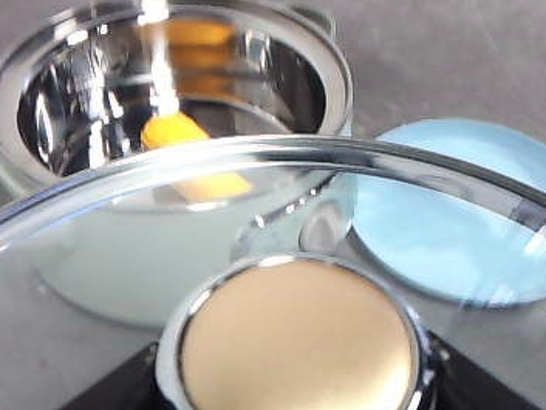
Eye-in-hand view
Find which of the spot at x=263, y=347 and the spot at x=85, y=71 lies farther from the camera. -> the spot at x=85, y=71
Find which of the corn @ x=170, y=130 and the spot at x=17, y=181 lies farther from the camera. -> the corn @ x=170, y=130
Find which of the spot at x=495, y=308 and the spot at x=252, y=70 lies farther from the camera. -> the spot at x=252, y=70
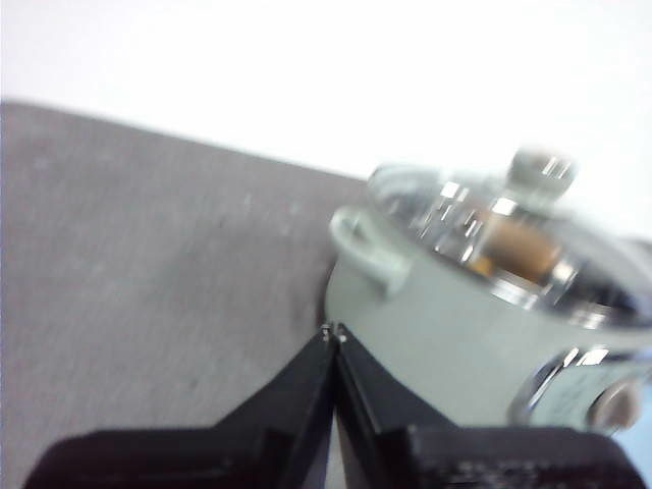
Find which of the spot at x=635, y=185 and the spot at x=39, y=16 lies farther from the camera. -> the spot at x=635, y=185
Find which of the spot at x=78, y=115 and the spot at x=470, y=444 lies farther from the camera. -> the spot at x=78, y=115
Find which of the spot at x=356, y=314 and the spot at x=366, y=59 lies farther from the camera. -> the spot at x=366, y=59
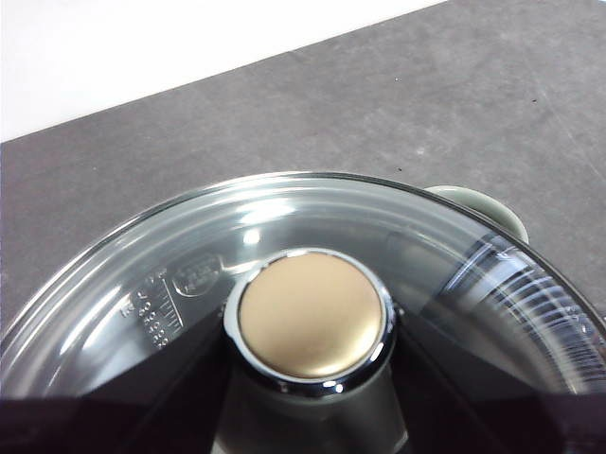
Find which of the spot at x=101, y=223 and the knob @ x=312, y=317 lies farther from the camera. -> the spot at x=101, y=223
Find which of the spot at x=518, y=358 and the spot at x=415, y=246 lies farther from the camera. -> the spot at x=415, y=246
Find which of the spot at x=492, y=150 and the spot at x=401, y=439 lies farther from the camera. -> the spot at x=492, y=150
